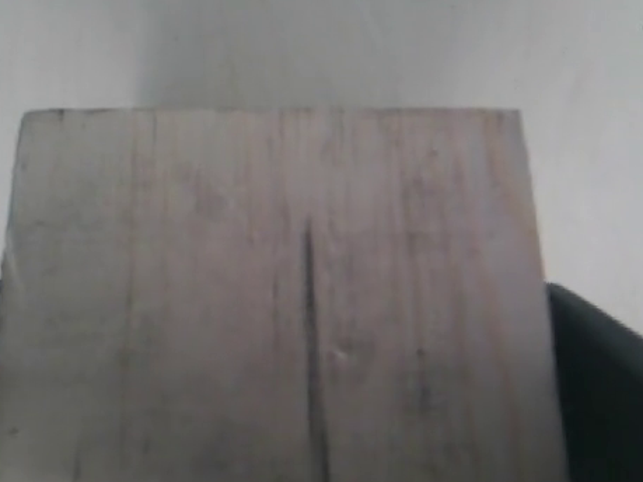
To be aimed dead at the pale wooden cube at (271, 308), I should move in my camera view up.
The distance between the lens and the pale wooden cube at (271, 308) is 99 mm.
